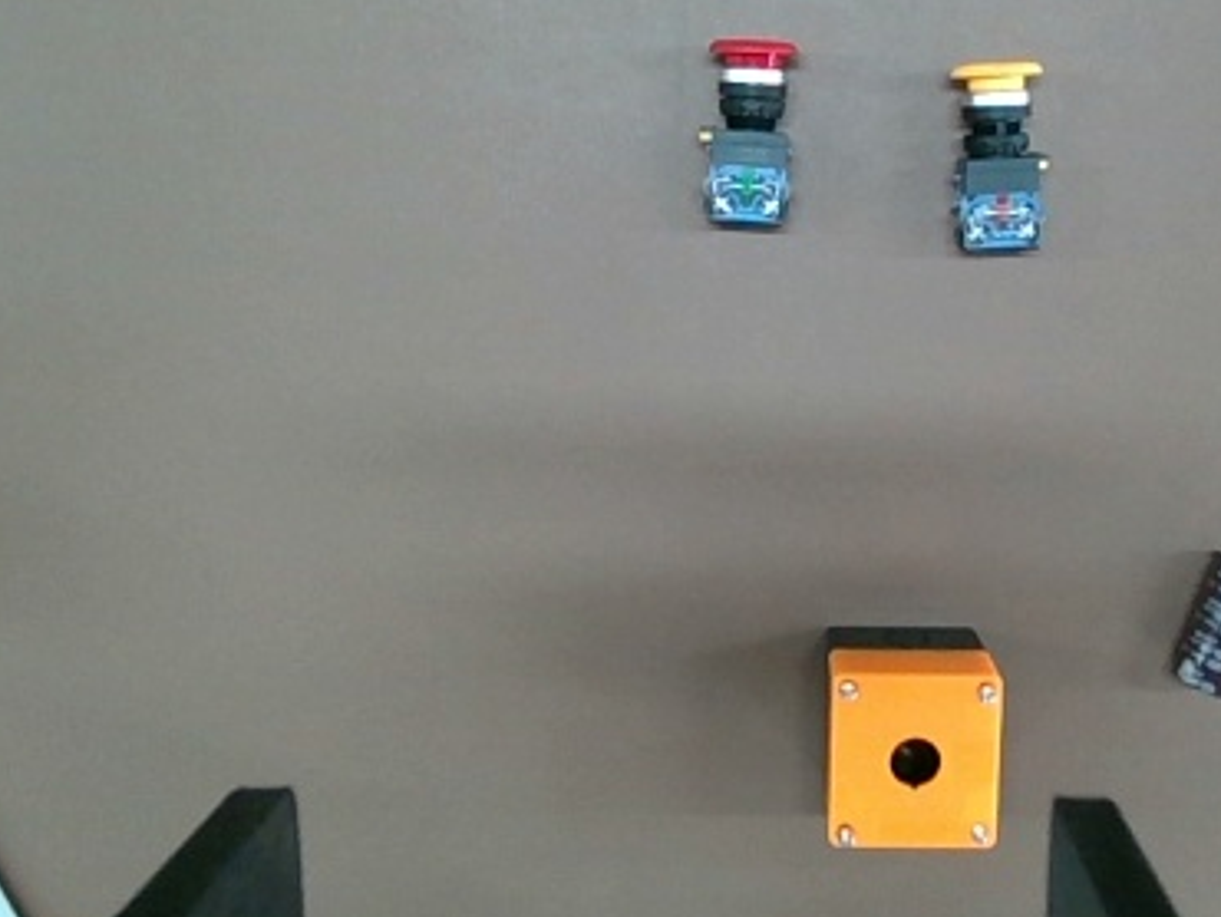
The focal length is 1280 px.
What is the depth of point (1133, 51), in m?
0.565
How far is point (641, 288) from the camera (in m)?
0.578
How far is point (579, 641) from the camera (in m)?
0.600
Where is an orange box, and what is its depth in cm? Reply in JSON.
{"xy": [912, 691], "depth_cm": 54.0}
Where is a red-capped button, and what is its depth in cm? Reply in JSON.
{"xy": [744, 54], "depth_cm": 53.6}
